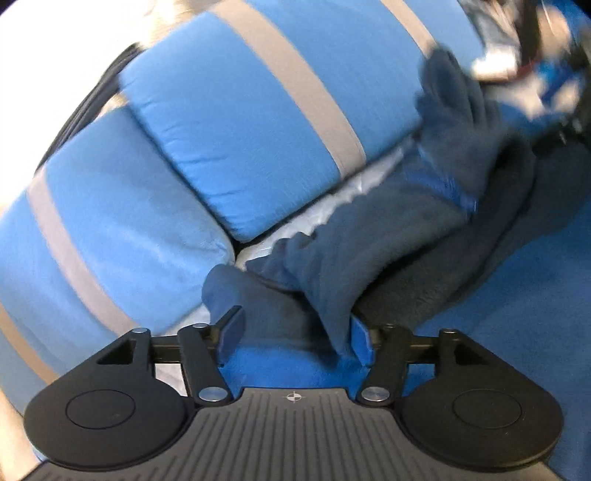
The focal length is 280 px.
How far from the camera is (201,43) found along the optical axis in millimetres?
289

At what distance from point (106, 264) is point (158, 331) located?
0.424 ft

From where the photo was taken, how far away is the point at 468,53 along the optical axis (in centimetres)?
32.5

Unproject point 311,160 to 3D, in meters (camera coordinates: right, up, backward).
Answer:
(0.024, 0.118, -0.355)

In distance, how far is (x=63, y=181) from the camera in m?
0.285

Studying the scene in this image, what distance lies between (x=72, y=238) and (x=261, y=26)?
0.398m

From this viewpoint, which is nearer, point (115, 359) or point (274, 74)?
point (115, 359)

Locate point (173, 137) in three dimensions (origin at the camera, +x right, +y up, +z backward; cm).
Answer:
(-16.5, 15.2, -32.6)

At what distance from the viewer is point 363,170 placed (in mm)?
373

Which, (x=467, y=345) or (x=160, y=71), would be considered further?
(x=160, y=71)

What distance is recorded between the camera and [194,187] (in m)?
0.354

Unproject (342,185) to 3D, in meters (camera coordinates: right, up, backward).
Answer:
(0.066, 0.087, -0.369)

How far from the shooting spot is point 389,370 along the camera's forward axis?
0.070m

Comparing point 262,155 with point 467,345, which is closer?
point 467,345

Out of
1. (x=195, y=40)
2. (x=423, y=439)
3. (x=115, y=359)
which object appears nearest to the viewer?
(x=423, y=439)

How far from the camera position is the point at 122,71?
0.305 m

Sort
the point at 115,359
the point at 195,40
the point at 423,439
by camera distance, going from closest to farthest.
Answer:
the point at 423,439
the point at 115,359
the point at 195,40

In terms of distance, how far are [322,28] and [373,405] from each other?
0.423 metres

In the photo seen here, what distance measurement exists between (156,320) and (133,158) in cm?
23.4

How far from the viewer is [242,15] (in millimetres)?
282

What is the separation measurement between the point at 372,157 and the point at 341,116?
7.7 cm

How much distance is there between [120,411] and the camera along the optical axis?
0.046 m

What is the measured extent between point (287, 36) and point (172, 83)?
170 millimetres
